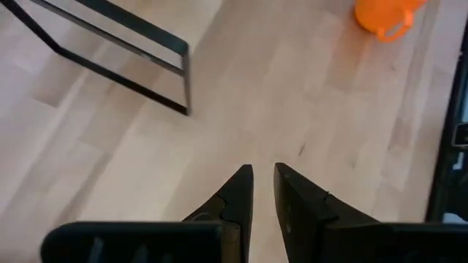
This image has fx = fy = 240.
For the TCP to aim directly at the handle, the required in-plane correction is 25.7 cm to the right and 7.2 cm up.
Ignoring sideways offset, the handle is ahead of the fingertips along the gripper's axis by 35.2 cm.
